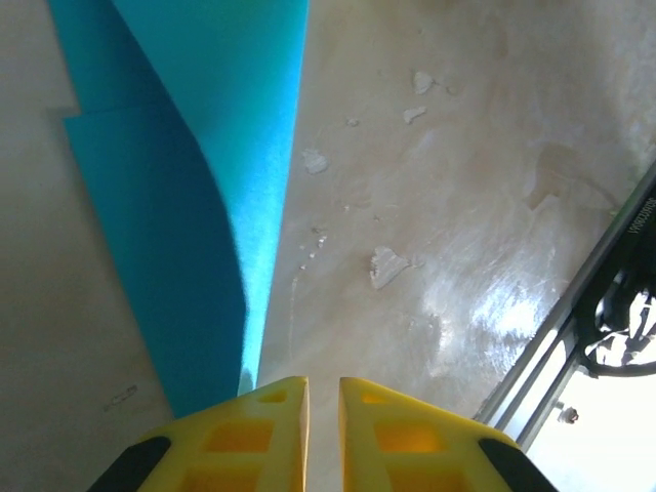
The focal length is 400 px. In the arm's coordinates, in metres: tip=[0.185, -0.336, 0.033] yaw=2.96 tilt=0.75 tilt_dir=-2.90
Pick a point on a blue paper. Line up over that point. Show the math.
Blue paper: pixel (158, 205)
Spot straight below the gripper: (279, 367)
Gap right in the image ≈ -0.031 m
Gap up in the image ≈ 0.045 m
Image right, in the arm's axes = (cos(yaw), sin(yaw)) = (cos(2.96), sin(2.96)) = (-0.984, 0.181)
Image up, in the arm's axes = (-sin(yaw), cos(yaw)) = (-0.181, -0.984)
Move = gap right × image right + gap up × image up = -0.031 × (-0.984, 0.181) + 0.045 × (-0.181, -0.984) = (0.022, -0.050) m
Target = tip + move = (0.185, -0.336) + (0.022, -0.050) = (0.207, -0.386) m
Length of the move = √(0.022² + (-0.050)²) = 0.055 m
Lined up before the move (within 0.02 m)? 0.055 ≥ 0.02, so no
